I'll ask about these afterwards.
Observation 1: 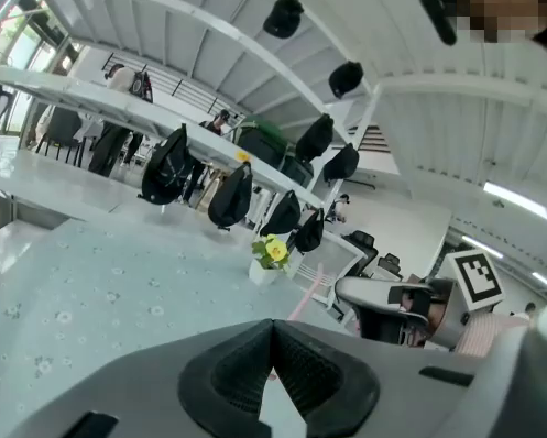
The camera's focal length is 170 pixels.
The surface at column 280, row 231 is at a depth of 76.2 cm.
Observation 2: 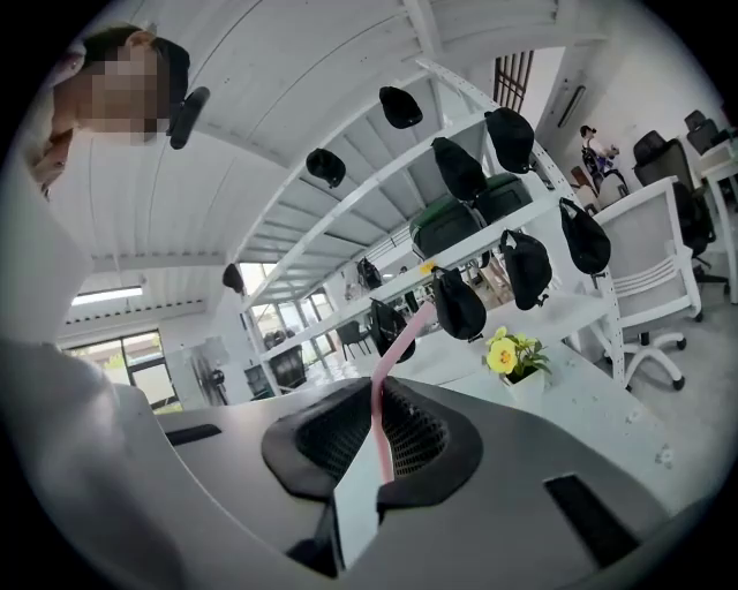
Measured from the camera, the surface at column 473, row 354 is 58.5 cm away.
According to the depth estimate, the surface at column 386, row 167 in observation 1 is 337.4 cm from the camera.
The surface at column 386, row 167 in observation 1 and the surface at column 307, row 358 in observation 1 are 437.0 cm apart.
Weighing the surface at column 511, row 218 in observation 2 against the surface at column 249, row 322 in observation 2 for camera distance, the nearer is the surface at column 511, row 218 in observation 2.
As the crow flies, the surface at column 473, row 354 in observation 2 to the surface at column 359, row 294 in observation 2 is 211.9 cm.
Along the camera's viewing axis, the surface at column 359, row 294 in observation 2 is 260.5 cm out.
